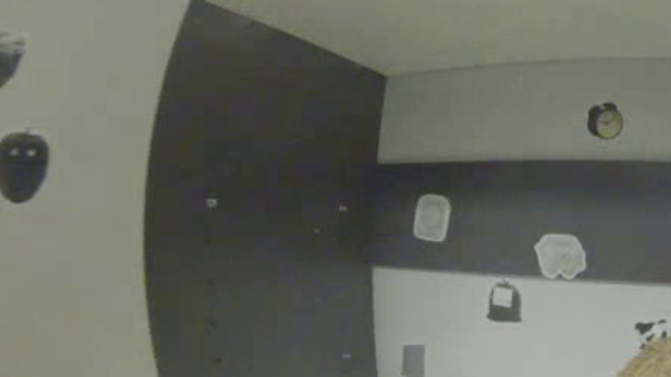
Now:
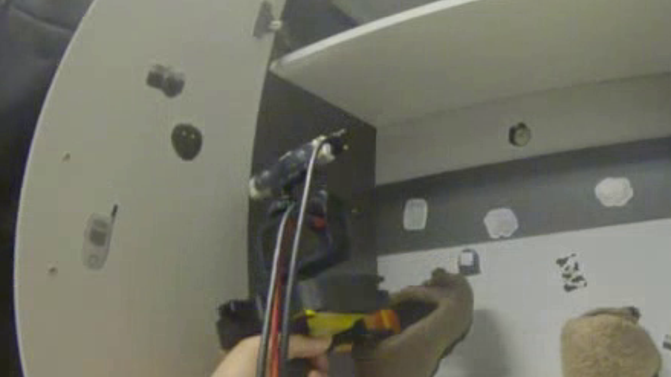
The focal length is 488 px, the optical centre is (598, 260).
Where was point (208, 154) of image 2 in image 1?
[57, 181]
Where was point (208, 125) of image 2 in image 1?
[58, 127]
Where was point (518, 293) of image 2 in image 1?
[573, 363]
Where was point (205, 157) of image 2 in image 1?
[52, 188]
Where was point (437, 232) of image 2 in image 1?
[462, 250]
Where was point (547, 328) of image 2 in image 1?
out of view
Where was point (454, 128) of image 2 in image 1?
[505, 94]
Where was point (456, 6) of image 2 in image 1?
out of view
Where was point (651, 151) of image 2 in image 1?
out of view
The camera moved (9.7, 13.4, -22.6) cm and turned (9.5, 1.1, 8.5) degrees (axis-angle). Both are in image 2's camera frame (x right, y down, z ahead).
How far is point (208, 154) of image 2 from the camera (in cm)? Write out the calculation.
In image 1: (57, 181)
Lens distortion: too large to triangulate
Estimated depth ≈ 36.0 cm
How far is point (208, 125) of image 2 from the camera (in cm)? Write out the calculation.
In image 1: (58, 127)
Lens distortion: too large to triangulate
Estimated depth ≈ 35.6 cm
